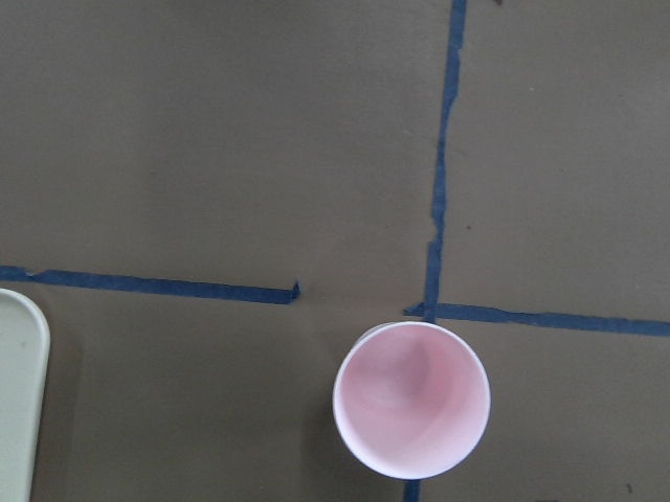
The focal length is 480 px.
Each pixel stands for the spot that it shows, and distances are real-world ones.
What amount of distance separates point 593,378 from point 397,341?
133 millimetres

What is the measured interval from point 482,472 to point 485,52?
0.919ft

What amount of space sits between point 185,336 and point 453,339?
0.177m

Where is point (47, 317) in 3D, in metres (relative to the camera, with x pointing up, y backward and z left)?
(-0.045, -0.319, 0.191)

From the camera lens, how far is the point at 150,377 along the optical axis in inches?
12.54

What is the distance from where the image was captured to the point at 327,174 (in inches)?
12.75

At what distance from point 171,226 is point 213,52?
0.395 ft

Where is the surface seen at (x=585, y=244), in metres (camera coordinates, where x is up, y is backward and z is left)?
(0.004, -0.323, -0.167)

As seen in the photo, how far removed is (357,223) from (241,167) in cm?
8.6

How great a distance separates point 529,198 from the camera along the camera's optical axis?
32.4 cm

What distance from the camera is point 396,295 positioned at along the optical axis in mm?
321

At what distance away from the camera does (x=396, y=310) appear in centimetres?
32.1

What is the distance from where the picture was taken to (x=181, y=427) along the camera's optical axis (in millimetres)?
318

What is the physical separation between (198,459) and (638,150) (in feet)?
1.176

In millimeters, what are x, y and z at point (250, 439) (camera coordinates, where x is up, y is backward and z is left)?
(-125, -318, 56)

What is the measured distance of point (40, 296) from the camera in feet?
1.050

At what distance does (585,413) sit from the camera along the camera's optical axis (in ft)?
1.049

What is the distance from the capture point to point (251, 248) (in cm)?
32.2
